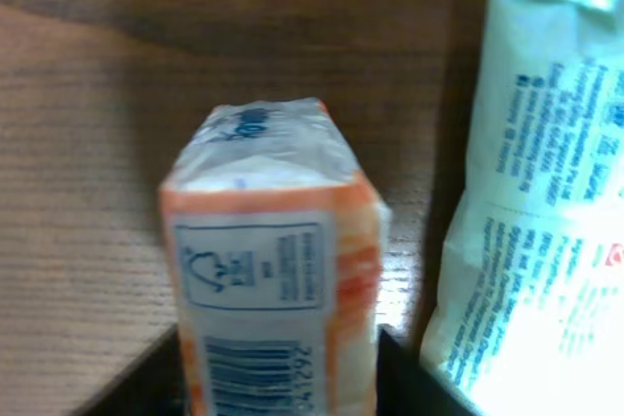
How far sideways, vertically and forward or back is the package at (277, 215) from the tool tip?
1: right by 0.001 m, up by 0.050 m, back by 0.031 m
2: right by 0.001 m, down by 0.050 m, back by 0.031 m
1
